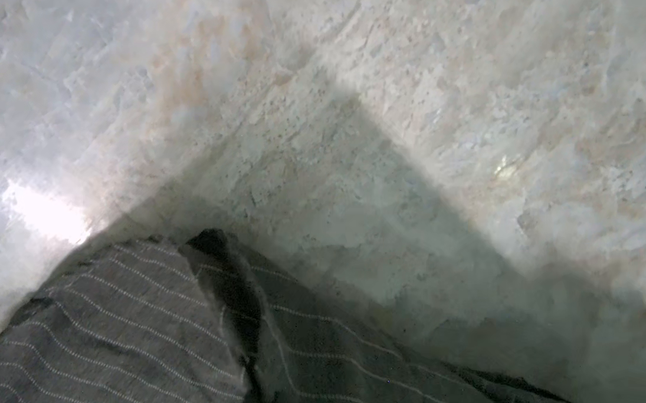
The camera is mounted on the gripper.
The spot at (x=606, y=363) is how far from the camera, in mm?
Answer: 271 millimeters.
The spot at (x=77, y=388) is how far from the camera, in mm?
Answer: 162 millimeters.
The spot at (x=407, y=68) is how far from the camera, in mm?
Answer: 149 millimeters.
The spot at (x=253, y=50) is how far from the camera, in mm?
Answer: 131 millimeters.
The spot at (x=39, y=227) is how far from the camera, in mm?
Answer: 138 millimeters.
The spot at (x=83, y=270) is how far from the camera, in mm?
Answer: 147 millimeters.
